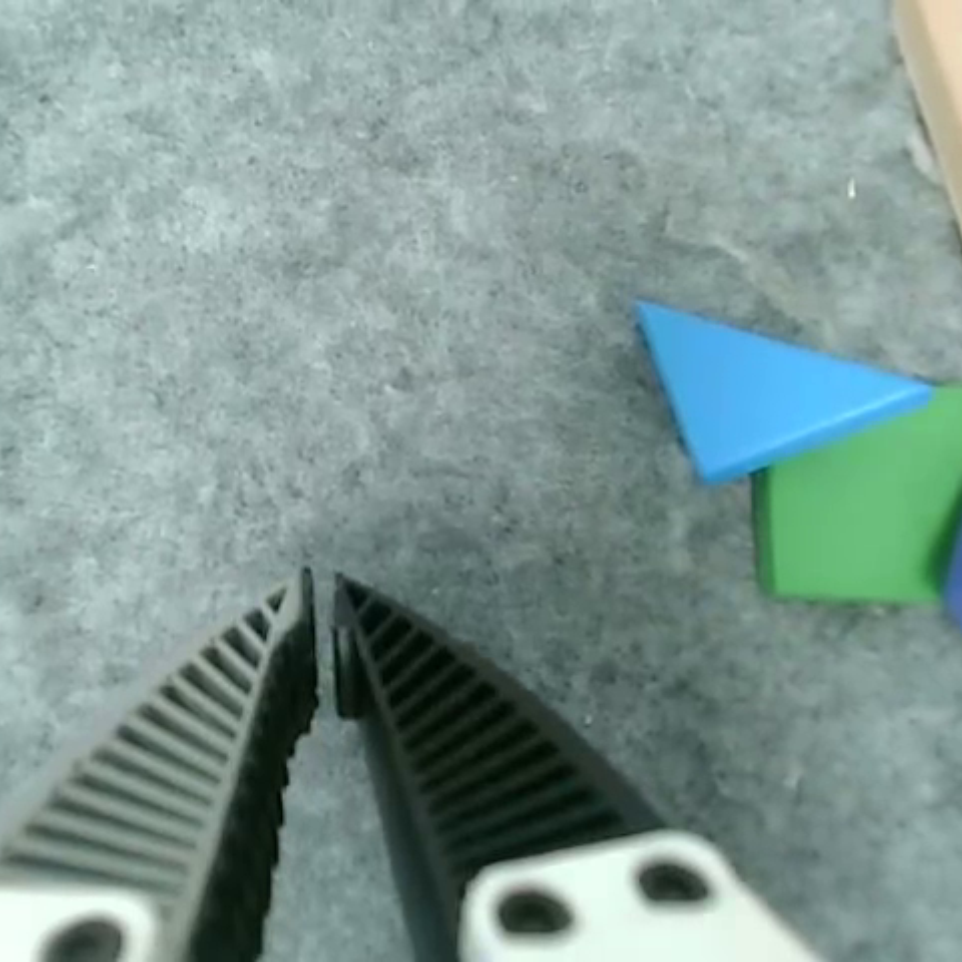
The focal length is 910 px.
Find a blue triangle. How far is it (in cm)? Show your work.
Position in the image: (766, 391)
Edges: (749, 471), (786, 344)
Size in pixels = √((786 − 749)² + (471 − 344)²) = 132 px
Physical size ≈ 2.0 cm
Depth = focal length × physical size / size in pixels = 910 × 2.0 / 132 = 13.8 cm
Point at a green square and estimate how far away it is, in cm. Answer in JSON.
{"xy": [872, 502], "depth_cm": 13.8}
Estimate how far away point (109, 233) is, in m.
0.155
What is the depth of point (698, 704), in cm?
13.9
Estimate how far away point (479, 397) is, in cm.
14.9
